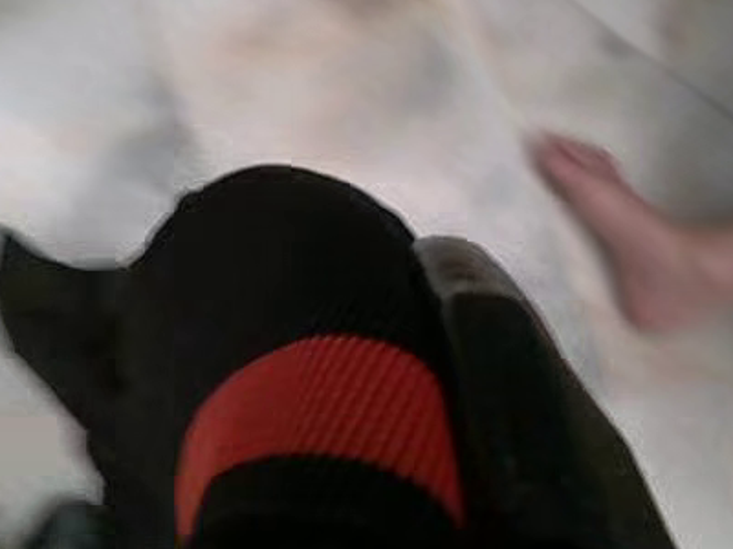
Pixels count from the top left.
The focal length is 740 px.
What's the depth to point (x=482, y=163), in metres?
About 0.763 metres

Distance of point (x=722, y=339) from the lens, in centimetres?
About 85.7 centimetres

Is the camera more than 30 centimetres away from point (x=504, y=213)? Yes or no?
Yes

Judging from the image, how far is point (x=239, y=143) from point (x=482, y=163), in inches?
About 9.8 inches

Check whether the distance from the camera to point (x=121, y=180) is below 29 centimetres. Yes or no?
No

